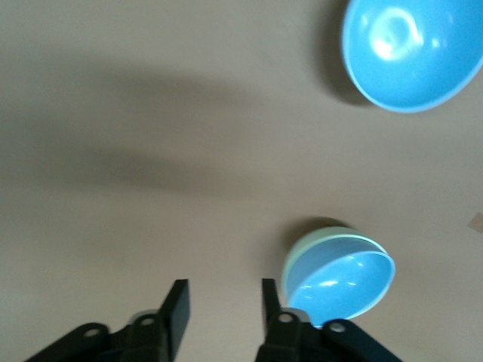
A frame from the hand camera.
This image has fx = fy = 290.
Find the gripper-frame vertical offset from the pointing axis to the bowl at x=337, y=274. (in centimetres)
down by 7.8

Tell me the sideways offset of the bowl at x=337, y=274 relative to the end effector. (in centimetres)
right by 13.5

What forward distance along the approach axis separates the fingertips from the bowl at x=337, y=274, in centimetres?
21.8

